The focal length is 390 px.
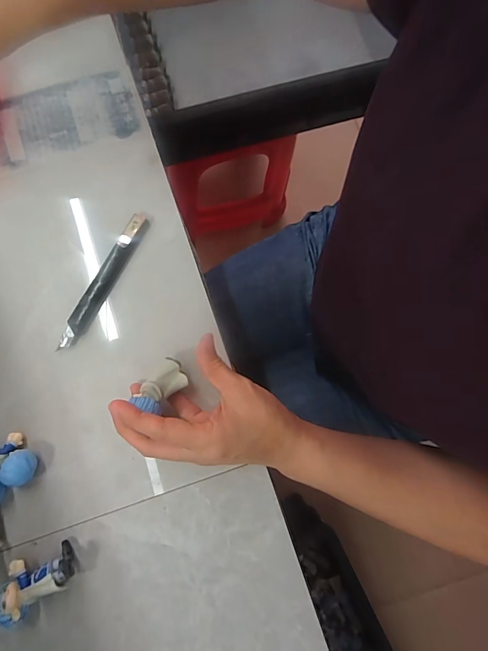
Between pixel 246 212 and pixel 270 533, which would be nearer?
pixel 270 533

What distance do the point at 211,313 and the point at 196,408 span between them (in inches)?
3.30

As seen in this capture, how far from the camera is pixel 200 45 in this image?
0.647 metres

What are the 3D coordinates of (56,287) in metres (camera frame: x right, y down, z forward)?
(-0.169, -0.035, 0.330)

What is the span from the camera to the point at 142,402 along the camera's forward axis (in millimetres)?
280

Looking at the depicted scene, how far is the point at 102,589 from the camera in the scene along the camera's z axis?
30.8 centimetres

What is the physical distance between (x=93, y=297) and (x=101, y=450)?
130 millimetres

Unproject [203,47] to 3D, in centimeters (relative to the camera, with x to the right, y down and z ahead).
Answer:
(-7.3, -49.4, 65.0)

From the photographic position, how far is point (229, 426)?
277 millimetres

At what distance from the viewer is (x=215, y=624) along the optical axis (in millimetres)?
312

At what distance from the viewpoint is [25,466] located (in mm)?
290

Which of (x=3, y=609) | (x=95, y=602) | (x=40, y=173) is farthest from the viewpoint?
(x=40, y=173)

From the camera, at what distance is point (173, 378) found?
30.7 centimetres

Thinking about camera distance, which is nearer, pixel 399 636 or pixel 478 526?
pixel 478 526

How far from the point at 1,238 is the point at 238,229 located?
0.794 m

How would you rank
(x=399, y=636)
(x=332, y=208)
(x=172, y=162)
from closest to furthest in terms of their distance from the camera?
1. (x=332, y=208)
2. (x=172, y=162)
3. (x=399, y=636)

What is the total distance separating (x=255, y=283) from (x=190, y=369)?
0.201 m

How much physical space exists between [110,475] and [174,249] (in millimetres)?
201

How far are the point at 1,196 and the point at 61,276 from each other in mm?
102

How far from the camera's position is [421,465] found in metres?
0.319

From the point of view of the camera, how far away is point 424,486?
0.312m

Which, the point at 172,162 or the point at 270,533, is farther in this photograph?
the point at 172,162

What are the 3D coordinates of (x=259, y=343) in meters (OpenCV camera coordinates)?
(0.016, 0.021, 0.513)
